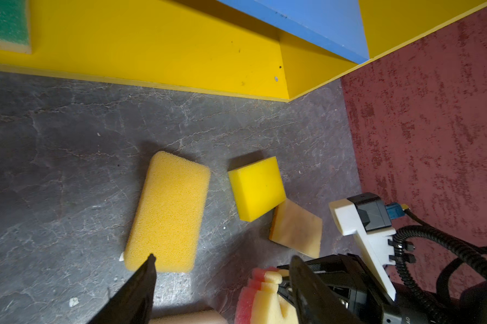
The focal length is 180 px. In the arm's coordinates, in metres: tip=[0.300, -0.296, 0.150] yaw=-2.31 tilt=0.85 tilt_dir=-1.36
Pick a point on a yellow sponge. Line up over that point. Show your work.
Yellow sponge: at (169, 214)
Going straight down, the gripper lands at: (158, 234)
Offset right in the picture ≈ 0.010 m
Offset up in the picture ≈ 0.019 m
Picture right, in the arm's axes = (cos(yaw), sin(yaw)) = (cos(-2.31), sin(-2.31)) = (-0.674, -0.739)
Picture up, in the arm's axes = (-sin(yaw), cos(yaw)) = (0.739, -0.674)
Move = offset right × picture right + offset up × picture up = 0.010 × (-0.674, -0.739) + 0.019 × (0.739, -0.674) = (0.007, -0.020) m
Target = tip + move = (0.300, -0.296) + (0.007, -0.020) = (0.307, -0.316) m
Distance to move = √(0.007² + (-0.020)²) = 0.021 m
Lined up already (within 0.02 m)? 0.021 ≥ 0.02, so no
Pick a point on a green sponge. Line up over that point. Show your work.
Green sponge: at (5, 22)
Going straight down, the gripper lands at: (158, 234)
Offset right in the picture ≈ -0.127 m
Offset up in the picture ≈ 0.157 m
Picture right, in the arm's axes = (cos(yaw), sin(yaw)) = (cos(-2.31), sin(-2.31)) = (-0.674, -0.739)
Picture up, in the arm's axes = (-sin(yaw), cos(yaw)) = (0.739, -0.674)
Move = offset right × picture right + offset up × picture up = -0.127 × (-0.674, -0.739) + 0.157 × (0.739, -0.674) = (0.202, -0.012) m
Target = tip + move = (0.300, -0.296) + (0.202, -0.012) = (0.502, -0.308) m
Distance to move = √(0.202² + (-0.012)²) = 0.202 m
Lined up already (within 0.02 m)? 0.202 ≥ 0.02, so no
